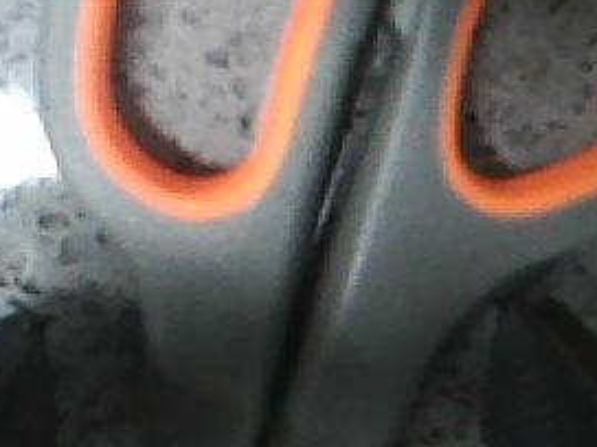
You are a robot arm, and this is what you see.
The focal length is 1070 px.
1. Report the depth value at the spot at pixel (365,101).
116 millimeters
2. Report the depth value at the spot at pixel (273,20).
120 millimeters
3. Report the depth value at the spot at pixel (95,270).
126 millimeters
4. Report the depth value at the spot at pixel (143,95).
121 millimeters
